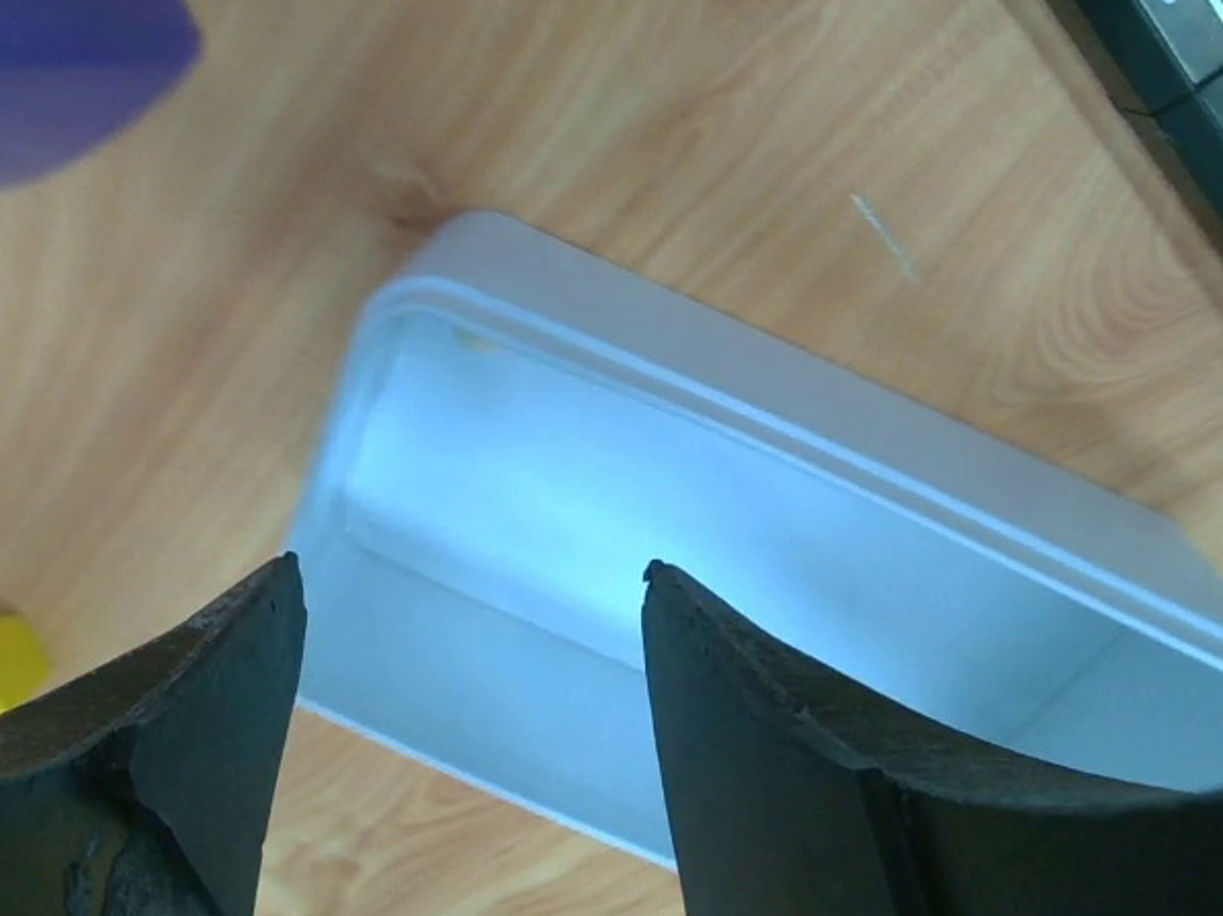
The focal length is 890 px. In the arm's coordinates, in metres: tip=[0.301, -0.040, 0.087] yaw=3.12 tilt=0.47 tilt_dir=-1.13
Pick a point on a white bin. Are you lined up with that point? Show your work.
White bin: pixel (582, 431)
Going straight down, the gripper lands at: (544, 410)
Offset right in the image ≈ 0.009 m
Offset up in the image ≈ -0.004 m
Image right, in the arm's axes = (cos(yaw), sin(yaw)) = (cos(3.12), sin(3.12)) = (-1.000, 0.022)
Image up, in the arm's axes = (-sin(yaw), cos(yaw)) = (-0.022, -1.000)
Move = offset right * image right + offset up * image up = 0.009 * (-1.000, 0.022) + (-0.004) * (-0.022, -1.000) = (-0.009, 0.004) m
Goal = tip + move = (0.301, -0.040) + (-0.009, 0.004) = (0.292, -0.036) m
Length of the move = sqrt((-0.009)^2 + 0.004^2) = 0.010 m
Lined up (within 0.02 m)? 0.010 < 0.02, so yes
